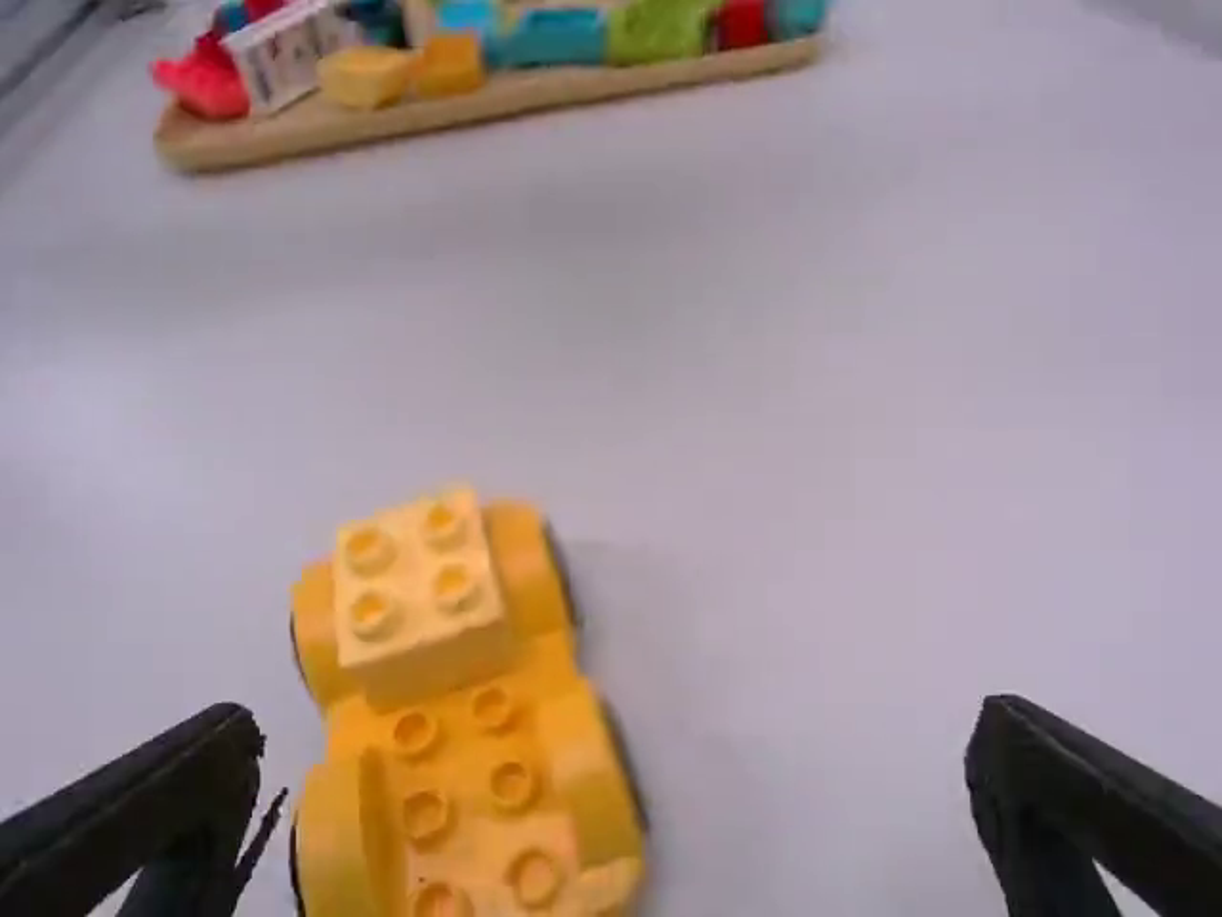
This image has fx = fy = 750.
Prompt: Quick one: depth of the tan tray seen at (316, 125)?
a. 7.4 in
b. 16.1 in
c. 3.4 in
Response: b

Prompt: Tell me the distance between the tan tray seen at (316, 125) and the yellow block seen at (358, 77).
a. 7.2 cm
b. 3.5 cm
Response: b

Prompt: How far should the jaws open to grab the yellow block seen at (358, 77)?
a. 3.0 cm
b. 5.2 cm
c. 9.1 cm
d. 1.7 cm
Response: b

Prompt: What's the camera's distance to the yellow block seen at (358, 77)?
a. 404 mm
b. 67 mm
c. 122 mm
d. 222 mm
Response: a

